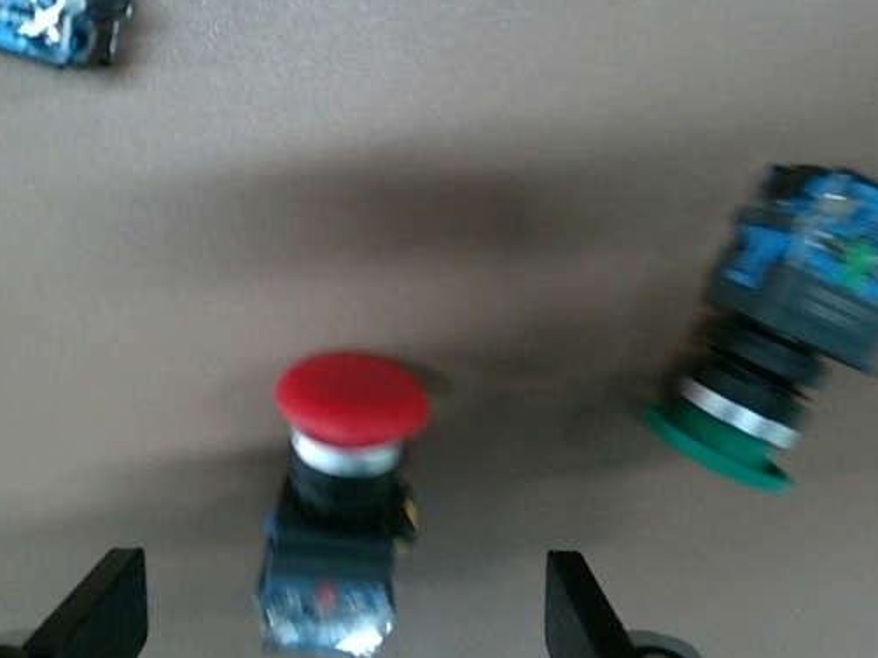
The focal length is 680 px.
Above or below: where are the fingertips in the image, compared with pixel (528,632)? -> above
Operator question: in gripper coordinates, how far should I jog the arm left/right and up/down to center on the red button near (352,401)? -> right: 0.001 metres / up: 0.039 metres
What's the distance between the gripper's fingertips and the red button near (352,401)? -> around 0.039 metres
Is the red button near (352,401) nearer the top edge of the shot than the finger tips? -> yes
